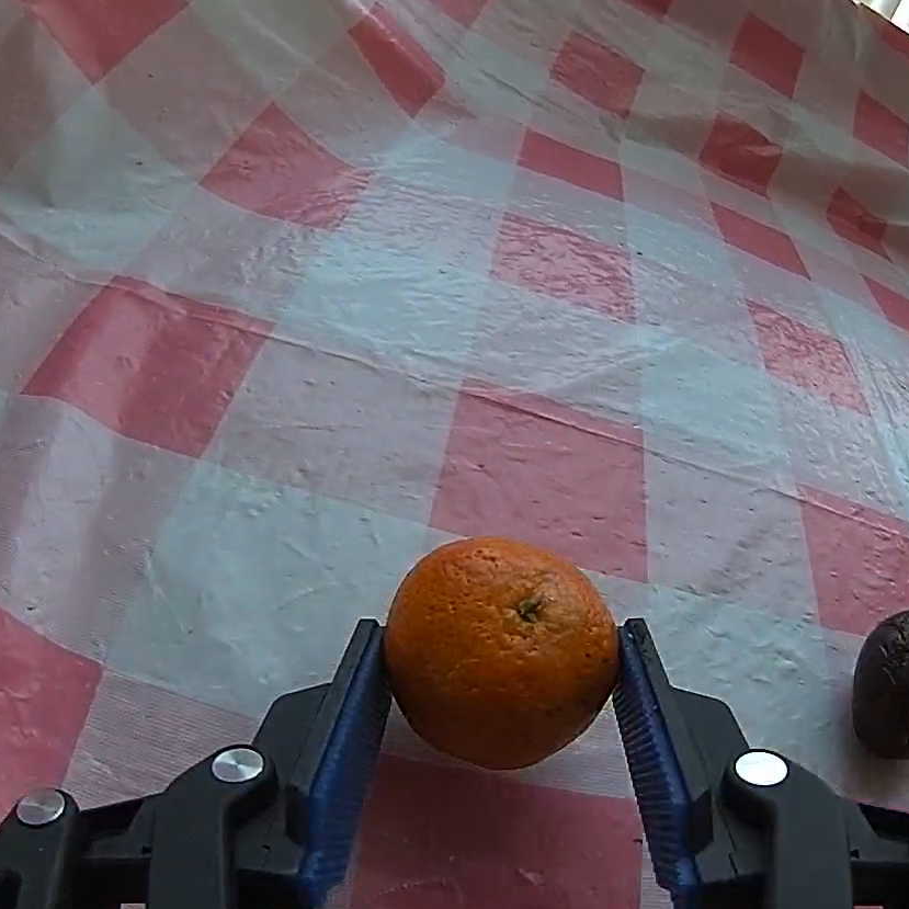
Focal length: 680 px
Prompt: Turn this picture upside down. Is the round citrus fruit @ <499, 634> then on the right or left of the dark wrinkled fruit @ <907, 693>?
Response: Right

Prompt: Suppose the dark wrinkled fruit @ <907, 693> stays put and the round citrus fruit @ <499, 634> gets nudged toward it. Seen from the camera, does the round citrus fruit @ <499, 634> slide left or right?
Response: Right

